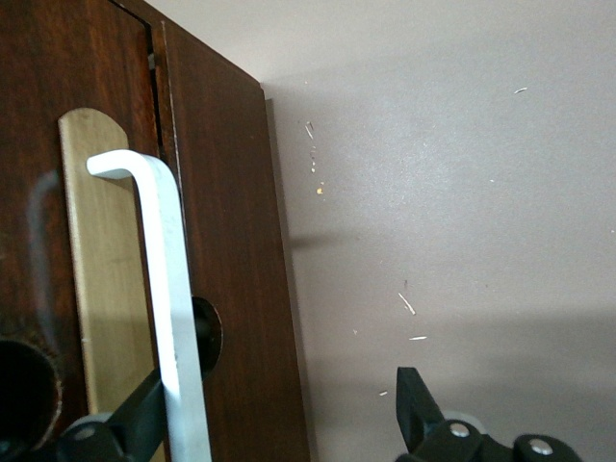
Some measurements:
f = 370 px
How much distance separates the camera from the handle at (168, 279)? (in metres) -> The handle at (168, 279) sits about 0.128 metres away.
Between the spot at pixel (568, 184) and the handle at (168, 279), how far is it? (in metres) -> 0.219 metres or so.
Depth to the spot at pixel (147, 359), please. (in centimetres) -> 14.9 centimetres.
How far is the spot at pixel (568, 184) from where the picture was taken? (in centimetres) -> That's 21.2 centimetres.
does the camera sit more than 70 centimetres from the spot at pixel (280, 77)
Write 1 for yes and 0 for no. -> 0
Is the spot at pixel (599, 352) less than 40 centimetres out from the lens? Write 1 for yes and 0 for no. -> 1
